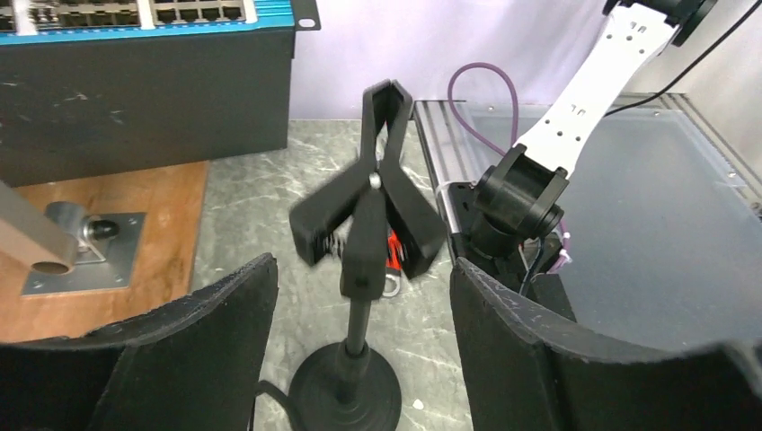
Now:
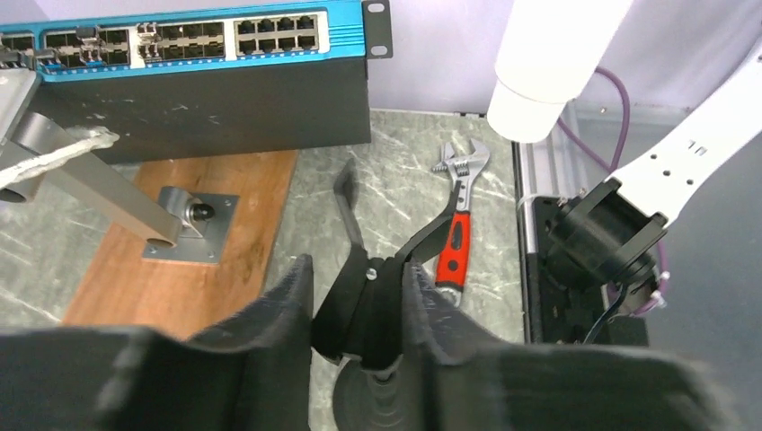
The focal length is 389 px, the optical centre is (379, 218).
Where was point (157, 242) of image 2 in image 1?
[47, 268]
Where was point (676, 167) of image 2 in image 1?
[565, 128]
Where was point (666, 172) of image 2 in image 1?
[559, 133]
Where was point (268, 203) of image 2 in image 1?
[181, 216]
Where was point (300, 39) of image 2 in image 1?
[225, 9]
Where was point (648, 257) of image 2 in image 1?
[557, 208]
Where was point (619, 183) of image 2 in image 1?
[525, 147]
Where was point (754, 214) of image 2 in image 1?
[616, 180]
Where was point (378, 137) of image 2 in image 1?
[293, 144]
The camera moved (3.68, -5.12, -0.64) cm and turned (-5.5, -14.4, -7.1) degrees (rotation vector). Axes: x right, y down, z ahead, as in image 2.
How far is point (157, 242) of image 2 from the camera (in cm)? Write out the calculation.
Same point in image 1: (47, 268)
Lens distortion: small
With the camera's turn undone = (47, 268) rotated by (5.5, 14.4, 7.1) degrees = (188, 196)
Parallax in y = 196 − 242 = -46 px
Pixels from centre = 196 − 218 = -22 px
Depth = (focal length × move down − pixels from centre × move ahead) ÷ parallax = (389 × (-5.12) − (-22) × (-0.64)) ÷ (-46) = (-1991.68 − 14.08) ÷ (-46) = -2005.76 ÷ (-46) = 43.6 cm
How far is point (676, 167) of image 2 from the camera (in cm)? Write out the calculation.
Same point in image 1: (565, 128)
Lens distortion: small
With the camera's turn undone = (565, 128) rotated by (5.5, 14.4, 7.1) degrees = (728, 103)
Parallax in y = 103 − 167 = -64 px
Pixels from centre = 103 − 218 = -115 px
Depth = (focal length × move down − pixels from centre × move ahead) ÷ parallax = (389 × (-5.12) − (-115) × (-0.64)) ÷ (-64) = (-1991.68 − 73.6) ÷ (-64) = -2065.28 ÷ (-64) = 32.3 cm
